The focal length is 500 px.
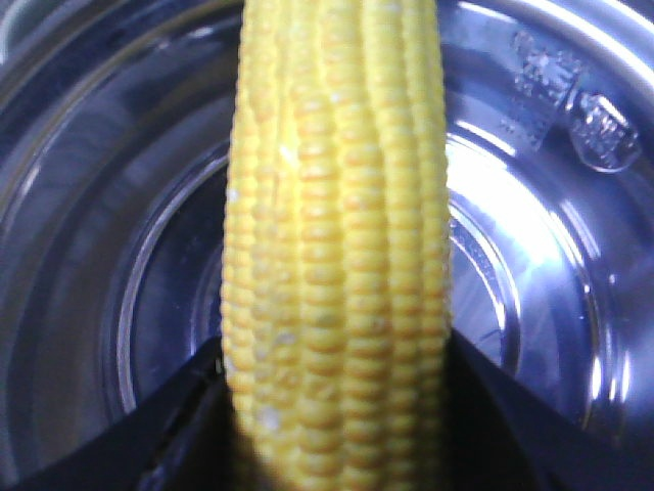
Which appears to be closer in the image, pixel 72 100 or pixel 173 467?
pixel 173 467

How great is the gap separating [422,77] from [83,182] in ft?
0.435

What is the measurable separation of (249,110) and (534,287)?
0.152 m

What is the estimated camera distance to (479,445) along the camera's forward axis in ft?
0.281

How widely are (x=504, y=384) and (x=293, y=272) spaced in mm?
41

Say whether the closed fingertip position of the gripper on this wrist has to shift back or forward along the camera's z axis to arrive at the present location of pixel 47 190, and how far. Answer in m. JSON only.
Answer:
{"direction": "forward", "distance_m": 0.049}

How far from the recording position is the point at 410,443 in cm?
8.5

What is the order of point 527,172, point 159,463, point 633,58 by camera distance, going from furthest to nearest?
point 527,172 → point 633,58 → point 159,463

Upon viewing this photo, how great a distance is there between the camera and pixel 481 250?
214mm

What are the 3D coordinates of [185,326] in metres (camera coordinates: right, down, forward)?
(-0.061, 0.041, 0.221)

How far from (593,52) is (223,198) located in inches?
5.87

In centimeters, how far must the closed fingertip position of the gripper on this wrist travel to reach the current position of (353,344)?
3.8

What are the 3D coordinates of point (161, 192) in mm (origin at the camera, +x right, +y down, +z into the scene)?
(-66, -17, 208)

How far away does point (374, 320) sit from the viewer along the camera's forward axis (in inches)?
3.22

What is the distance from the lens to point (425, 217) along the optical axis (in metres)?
0.088

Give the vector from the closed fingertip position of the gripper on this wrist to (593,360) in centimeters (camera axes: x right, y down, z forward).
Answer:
(9.2, 1.3, 6.3)

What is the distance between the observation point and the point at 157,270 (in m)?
0.214

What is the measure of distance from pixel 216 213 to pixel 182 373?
0.136 m

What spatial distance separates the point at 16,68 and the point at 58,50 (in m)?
0.013

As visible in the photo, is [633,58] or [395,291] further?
[633,58]

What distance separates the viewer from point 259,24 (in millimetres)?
92

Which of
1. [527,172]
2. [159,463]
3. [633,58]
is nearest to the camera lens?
[159,463]

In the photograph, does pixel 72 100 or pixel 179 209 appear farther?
pixel 179 209

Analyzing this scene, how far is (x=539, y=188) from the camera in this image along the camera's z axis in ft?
0.648

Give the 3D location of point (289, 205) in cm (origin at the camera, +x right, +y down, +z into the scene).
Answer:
(-0.6, -0.5, 8.4)

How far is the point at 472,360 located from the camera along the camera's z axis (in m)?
0.095

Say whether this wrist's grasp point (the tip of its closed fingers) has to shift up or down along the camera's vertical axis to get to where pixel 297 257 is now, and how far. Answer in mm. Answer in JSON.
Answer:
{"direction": "up", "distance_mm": 28}
